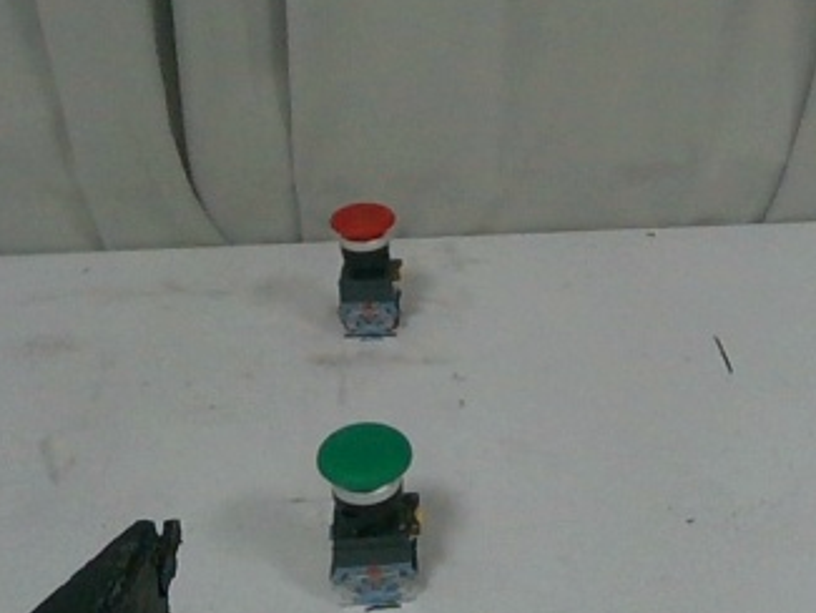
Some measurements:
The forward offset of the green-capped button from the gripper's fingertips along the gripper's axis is 24.4 centimetres.
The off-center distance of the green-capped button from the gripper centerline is 4.7 centimetres left.
